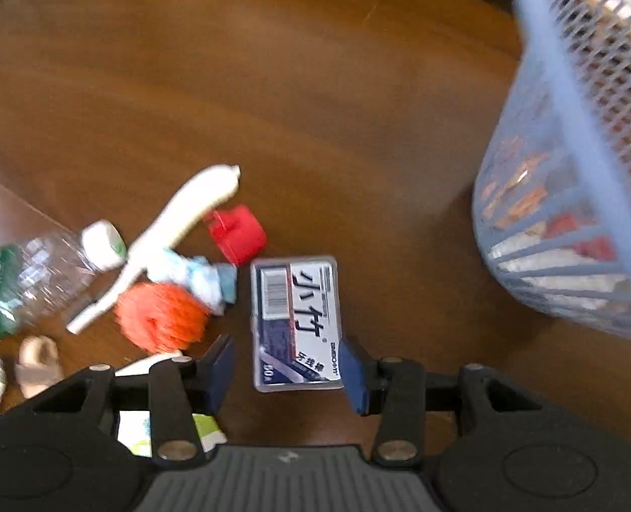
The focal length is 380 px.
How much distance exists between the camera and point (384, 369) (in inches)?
4.06

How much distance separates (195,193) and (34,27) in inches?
19.28

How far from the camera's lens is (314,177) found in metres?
0.285

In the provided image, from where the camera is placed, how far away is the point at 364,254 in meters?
0.263

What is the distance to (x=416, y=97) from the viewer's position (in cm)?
32.7

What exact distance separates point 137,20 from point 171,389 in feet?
1.569

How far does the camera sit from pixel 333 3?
1.271 ft

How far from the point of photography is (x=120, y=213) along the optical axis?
0.265 meters

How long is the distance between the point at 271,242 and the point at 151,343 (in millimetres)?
108

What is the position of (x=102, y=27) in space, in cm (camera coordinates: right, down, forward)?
(-27.1, -30.4, 36.6)

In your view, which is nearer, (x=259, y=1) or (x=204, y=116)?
(x=204, y=116)

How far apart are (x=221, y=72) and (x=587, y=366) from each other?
423mm

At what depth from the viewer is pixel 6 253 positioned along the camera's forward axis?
233 millimetres

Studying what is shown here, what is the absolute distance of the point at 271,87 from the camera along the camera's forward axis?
0.321 m

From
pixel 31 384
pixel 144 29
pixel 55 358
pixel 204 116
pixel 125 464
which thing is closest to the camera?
pixel 125 464

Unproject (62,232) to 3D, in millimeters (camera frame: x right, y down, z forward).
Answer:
(-204, -20, 255)

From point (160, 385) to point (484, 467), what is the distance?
0.076 m

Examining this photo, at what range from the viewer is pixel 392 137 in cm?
30.5

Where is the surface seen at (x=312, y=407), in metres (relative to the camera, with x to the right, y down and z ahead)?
(-0.001, 0.095, 0.223)

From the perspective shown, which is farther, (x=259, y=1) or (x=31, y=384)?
(x=259, y=1)

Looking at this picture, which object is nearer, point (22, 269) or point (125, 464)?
point (125, 464)

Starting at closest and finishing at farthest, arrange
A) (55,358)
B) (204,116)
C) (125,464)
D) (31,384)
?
(125,464), (31,384), (55,358), (204,116)
